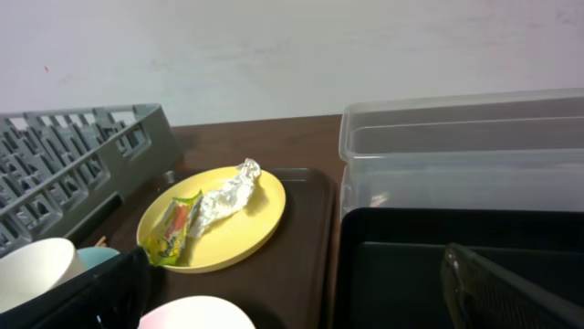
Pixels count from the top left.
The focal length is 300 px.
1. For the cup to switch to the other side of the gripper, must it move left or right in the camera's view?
right
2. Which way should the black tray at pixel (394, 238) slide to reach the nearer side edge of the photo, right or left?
right
